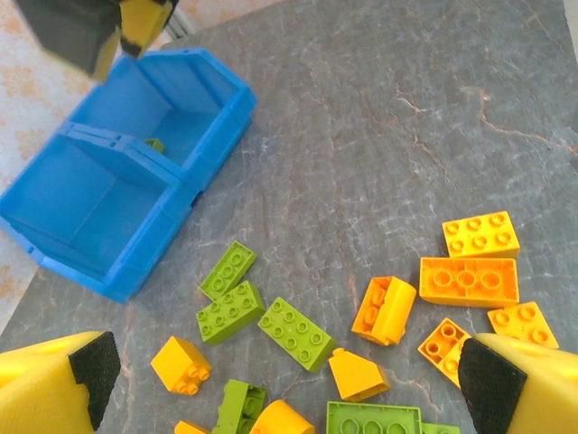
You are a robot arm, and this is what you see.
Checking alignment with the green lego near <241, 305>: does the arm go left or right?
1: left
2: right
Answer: 1
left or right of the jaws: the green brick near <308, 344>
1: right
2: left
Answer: 1
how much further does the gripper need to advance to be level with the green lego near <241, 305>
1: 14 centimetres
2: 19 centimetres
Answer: 2
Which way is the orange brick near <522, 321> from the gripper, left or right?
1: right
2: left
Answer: 1
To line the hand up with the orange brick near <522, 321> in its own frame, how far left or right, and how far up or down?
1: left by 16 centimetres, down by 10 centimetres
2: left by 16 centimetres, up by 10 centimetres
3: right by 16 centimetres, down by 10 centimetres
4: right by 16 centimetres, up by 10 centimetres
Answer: 3
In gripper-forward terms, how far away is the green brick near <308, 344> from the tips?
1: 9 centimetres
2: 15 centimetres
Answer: 2
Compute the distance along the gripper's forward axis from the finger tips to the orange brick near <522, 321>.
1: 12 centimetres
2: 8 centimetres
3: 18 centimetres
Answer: 1
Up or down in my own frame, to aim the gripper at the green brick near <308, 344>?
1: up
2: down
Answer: 2
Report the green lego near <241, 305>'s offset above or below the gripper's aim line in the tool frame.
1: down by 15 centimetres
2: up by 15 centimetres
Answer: 1
